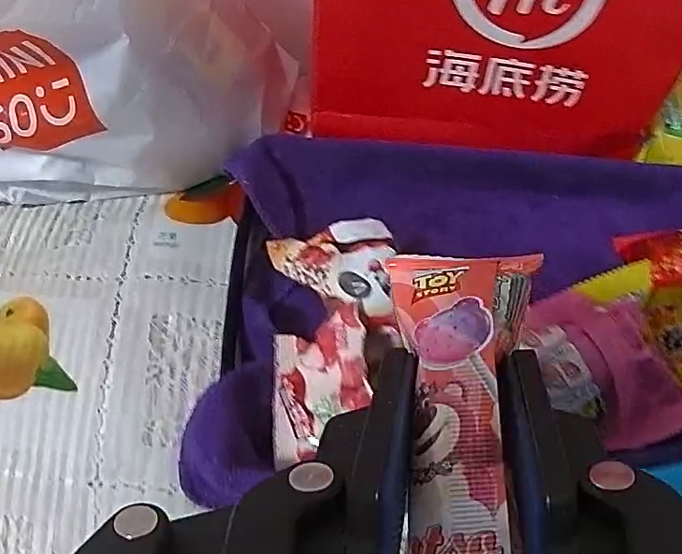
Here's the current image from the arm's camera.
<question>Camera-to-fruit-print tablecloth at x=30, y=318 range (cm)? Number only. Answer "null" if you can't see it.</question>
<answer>30.9</answer>
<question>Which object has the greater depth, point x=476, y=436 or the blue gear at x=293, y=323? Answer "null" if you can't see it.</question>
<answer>null</answer>
